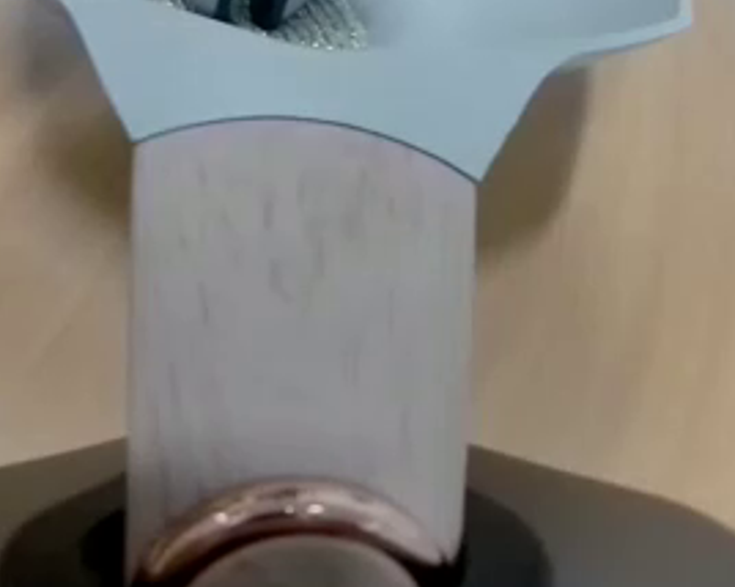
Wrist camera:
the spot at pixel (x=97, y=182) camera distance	13.7 cm
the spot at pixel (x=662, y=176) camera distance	21.3 cm
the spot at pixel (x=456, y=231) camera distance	7.1 cm
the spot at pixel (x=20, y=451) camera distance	12.3 cm
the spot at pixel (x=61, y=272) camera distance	13.1 cm
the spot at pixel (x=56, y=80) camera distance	13.3 cm
